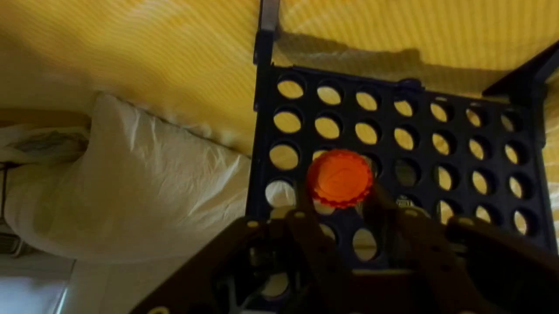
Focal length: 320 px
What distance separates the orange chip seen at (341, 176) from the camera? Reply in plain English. The camera is separated from the orange chip seen at (341, 176) by 151 mm.
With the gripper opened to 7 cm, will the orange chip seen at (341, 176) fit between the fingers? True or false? true
